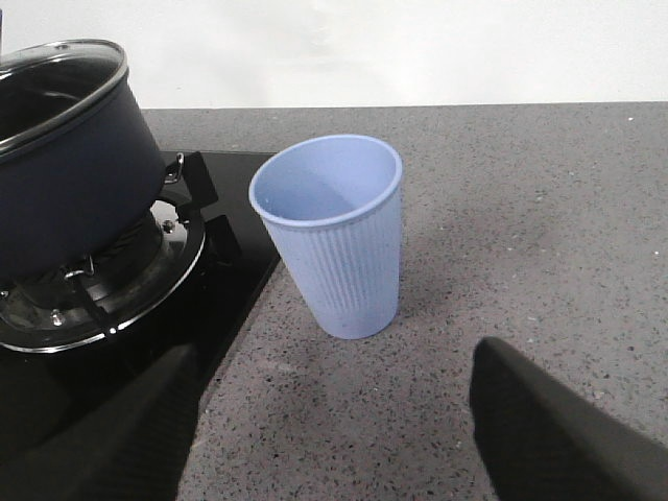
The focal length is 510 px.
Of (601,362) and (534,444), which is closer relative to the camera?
(534,444)

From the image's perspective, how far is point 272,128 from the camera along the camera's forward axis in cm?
54.4

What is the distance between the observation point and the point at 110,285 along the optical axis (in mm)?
364

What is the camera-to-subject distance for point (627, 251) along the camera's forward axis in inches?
13.14

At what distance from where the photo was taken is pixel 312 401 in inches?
11.56

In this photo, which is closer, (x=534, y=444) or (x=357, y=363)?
(x=534, y=444)

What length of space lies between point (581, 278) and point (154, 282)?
0.959 feet

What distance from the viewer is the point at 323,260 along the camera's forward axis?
26.0 cm

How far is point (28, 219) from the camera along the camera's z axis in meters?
0.292

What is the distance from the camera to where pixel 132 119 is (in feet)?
1.093

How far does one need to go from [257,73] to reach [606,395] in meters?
0.457

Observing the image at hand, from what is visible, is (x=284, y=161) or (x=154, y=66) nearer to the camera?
(x=284, y=161)

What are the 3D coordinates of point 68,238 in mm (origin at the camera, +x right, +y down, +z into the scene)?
(-163, -1, 311)

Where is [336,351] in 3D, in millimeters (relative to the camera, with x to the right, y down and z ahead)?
(-1, 69, 316)

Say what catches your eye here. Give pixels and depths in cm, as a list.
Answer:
- light blue ribbed cup [334, 234]: 24.5 cm

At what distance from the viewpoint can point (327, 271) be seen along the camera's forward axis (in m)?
0.267

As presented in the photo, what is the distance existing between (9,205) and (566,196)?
36.4 cm

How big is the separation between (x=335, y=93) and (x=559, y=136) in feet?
0.758
